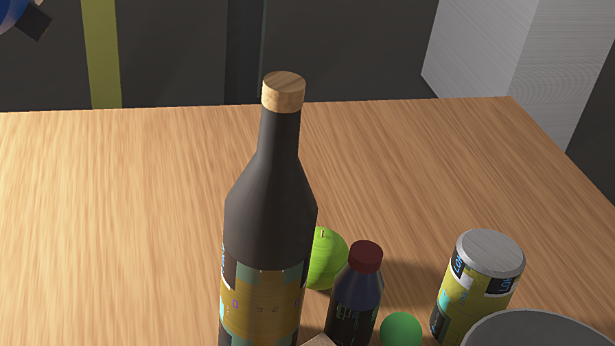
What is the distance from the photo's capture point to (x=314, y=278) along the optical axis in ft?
2.18

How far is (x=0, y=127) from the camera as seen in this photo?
2.851 ft

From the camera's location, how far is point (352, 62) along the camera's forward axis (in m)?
2.65

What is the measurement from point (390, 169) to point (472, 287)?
0.32 metres

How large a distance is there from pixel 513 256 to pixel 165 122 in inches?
21.10

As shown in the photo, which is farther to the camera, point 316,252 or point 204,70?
point 204,70

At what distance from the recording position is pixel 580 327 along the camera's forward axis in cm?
57.8

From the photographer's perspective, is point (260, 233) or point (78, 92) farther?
point (78, 92)

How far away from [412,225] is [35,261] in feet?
1.45

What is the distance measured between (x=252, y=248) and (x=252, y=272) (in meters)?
0.03

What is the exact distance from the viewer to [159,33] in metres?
2.65

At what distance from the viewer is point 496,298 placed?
59.6cm

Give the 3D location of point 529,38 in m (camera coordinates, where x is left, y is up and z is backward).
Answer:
(-0.667, 0.405, -1.915)

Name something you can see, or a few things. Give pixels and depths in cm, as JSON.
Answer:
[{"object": "ball", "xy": [401, 330], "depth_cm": 61.8}, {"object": "bottle", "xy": [355, 296], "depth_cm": 57.2}, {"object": "can", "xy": [476, 283], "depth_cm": 58.9}]

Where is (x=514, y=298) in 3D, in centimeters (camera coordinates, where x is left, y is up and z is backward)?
(-23.5, -14.2, -72.4)

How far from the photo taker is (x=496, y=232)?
0.62m

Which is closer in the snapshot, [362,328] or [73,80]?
[362,328]

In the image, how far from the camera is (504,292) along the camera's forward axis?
0.59 m
